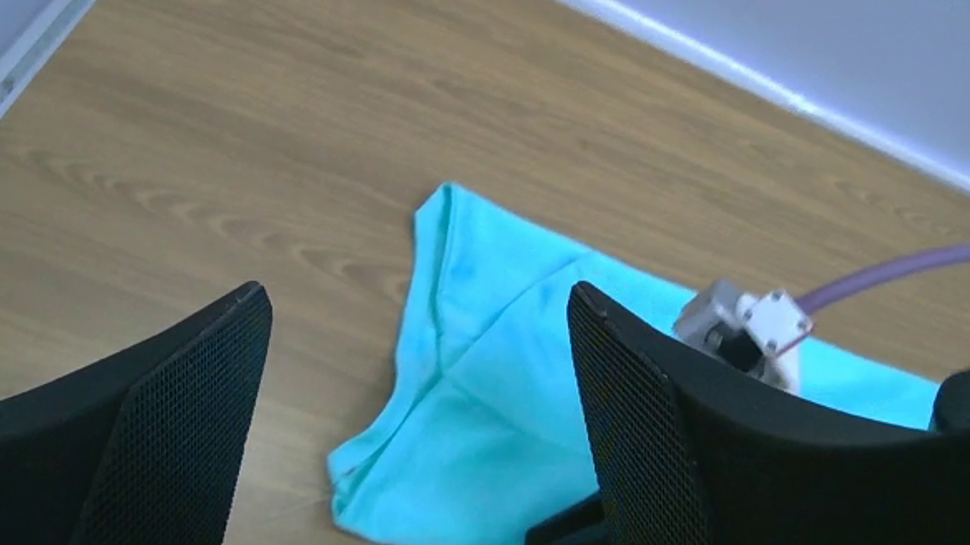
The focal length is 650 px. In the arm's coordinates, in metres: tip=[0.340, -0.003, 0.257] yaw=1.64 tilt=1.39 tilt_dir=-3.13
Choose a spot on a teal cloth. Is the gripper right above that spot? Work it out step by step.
Teal cloth: pixel (474, 454)
Going straight down, the gripper lands at: (295, 457)
Gap right in the image ≈ 0.095 m
Gap up in the image ≈ 0.003 m
Image right, in the arm's axes = (cos(yaw), sin(yaw)) = (cos(1.64), sin(1.64)) = (-0.069, 0.998)
Image up, in the arm's axes = (-sin(yaw), cos(yaw)) = (-0.998, -0.069)
Move = gap right · image right + gap up · image up = 0.095 · (-0.069, 0.998) + 0.003 · (-0.998, -0.069) = (-0.010, 0.095) m
Target = tip + move = (0.340, -0.003) + (-0.010, 0.095) = (0.330, 0.092) m
Distance to move = √((-0.010)² + 0.095²) = 0.096 m
Lined up (within 0.02 m)? 0.096 ≥ 0.02, so no
